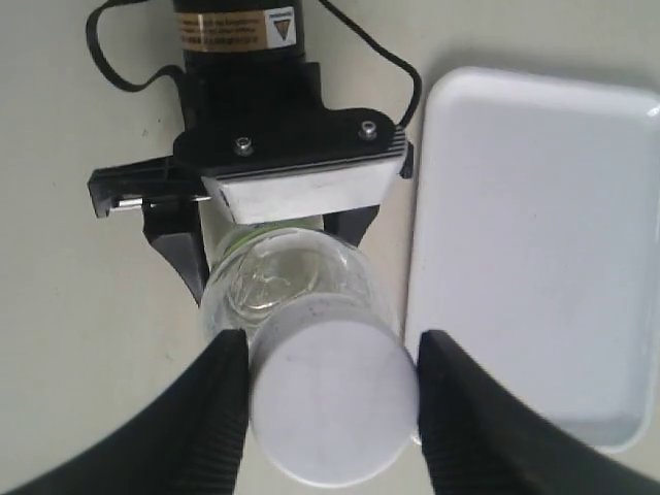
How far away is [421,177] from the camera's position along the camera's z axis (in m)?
0.357

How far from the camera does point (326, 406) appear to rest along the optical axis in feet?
0.280

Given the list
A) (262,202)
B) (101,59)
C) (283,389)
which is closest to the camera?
(283,389)

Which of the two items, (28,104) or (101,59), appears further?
(28,104)

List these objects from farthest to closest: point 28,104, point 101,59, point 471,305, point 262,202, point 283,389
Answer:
point 471,305 > point 28,104 > point 101,59 > point 262,202 > point 283,389

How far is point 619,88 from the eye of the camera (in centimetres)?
37.5

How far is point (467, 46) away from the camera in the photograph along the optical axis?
358 mm

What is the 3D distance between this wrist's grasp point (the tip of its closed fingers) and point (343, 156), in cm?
8.3

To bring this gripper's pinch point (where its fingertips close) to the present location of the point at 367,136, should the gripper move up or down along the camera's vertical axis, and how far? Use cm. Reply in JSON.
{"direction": "up", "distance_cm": 6.7}

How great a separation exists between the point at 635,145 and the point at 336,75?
228mm

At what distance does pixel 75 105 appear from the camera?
0.323 meters

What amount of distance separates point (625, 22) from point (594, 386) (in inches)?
10.64

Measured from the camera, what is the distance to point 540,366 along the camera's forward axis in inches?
14.90

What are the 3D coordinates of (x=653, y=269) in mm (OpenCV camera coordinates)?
(245, 31, 388)

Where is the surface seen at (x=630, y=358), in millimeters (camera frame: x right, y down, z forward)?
(229, 99, 389)

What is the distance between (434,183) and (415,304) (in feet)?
0.287

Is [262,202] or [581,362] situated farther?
[581,362]

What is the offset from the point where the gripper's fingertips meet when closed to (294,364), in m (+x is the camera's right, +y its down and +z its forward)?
(-0.009, -0.006, -0.015)

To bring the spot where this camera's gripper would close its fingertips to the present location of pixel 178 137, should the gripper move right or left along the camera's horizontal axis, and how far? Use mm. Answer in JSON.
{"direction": "left", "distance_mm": 54}

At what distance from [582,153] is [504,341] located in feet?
0.489

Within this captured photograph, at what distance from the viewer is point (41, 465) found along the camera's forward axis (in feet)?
1.083

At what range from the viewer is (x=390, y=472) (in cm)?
6.5

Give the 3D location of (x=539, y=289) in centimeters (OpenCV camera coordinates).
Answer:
(15.5, 4.5, 37.5)

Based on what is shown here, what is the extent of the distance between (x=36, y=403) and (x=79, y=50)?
226mm

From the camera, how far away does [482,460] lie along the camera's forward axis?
7.9 centimetres

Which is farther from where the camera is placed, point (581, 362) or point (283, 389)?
point (581, 362)

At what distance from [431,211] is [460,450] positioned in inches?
11.02
